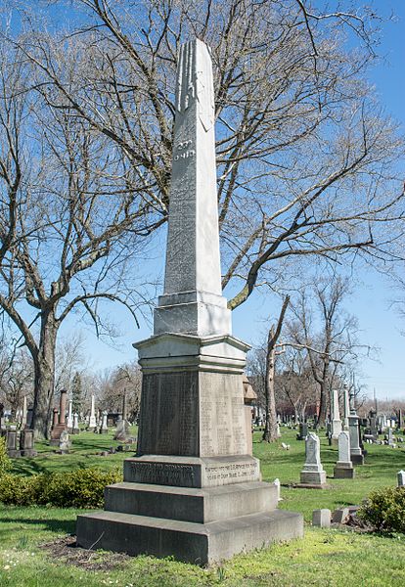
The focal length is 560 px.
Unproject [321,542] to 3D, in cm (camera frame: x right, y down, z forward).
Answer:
(144, 301, 679)

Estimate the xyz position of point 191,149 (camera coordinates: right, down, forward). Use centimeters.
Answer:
(-16, -200, 778)

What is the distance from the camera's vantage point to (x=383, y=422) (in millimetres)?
59406

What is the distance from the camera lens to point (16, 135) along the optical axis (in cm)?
1862

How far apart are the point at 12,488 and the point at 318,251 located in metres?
10.2

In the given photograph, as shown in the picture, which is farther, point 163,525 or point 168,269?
point 168,269

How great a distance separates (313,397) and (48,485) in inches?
2683

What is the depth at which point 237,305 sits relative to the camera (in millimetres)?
15297

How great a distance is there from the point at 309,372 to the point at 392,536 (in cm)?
5438

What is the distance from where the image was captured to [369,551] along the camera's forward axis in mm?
6418

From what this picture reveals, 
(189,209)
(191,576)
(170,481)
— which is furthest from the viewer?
(189,209)

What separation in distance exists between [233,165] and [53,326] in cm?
1316

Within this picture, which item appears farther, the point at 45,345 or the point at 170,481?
the point at 45,345

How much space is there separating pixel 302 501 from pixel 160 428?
6560 mm

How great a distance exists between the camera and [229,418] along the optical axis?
6.84 meters

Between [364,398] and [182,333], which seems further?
[364,398]

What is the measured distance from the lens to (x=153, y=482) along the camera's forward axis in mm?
6523

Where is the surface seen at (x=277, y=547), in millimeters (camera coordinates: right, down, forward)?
(834, 2828, 6250)

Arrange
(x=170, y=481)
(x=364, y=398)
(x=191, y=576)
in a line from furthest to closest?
(x=364, y=398) → (x=170, y=481) → (x=191, y=576)

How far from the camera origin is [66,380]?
73625 mm

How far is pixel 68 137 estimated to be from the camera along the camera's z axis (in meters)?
15.6

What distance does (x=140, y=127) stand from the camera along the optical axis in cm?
1369

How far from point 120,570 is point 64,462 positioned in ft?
48.2
